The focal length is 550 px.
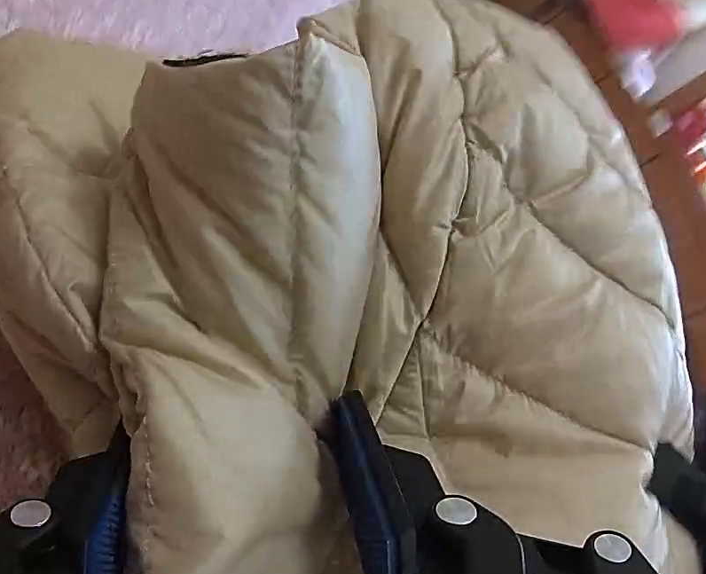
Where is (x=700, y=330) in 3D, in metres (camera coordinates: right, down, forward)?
(1.129, 0.137, 1.465)

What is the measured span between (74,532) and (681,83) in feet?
8.50

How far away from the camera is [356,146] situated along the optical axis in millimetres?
104

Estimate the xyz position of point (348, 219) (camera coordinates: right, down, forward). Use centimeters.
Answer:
(-0.1, -1.3, 10.3)

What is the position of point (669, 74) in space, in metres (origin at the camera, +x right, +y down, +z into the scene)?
(1.463, -0.910, 1.975)

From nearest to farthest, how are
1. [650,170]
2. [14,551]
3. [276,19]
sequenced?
[14,551]
[276,19]
[650,170]

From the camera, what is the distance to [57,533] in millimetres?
65

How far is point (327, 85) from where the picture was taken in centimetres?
9.7

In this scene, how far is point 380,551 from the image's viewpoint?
0.07 metres

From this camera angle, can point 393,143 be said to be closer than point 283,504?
No

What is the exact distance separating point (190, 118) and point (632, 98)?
2184 millimetres

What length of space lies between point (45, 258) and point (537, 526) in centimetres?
12.2

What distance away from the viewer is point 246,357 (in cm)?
9.9

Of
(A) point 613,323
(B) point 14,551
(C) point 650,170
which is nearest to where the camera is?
(B) point 14,551

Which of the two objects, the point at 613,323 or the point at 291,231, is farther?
the point at 613,323

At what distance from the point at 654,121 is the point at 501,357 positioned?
2086 millimetres

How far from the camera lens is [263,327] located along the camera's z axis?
3.91 inches

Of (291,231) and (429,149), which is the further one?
(429,149)

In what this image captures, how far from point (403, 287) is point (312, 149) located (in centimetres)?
3.7

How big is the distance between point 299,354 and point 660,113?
2.27m

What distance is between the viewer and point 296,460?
0.328 feet

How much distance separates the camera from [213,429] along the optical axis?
0.297 ft

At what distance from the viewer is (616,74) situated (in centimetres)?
187.4
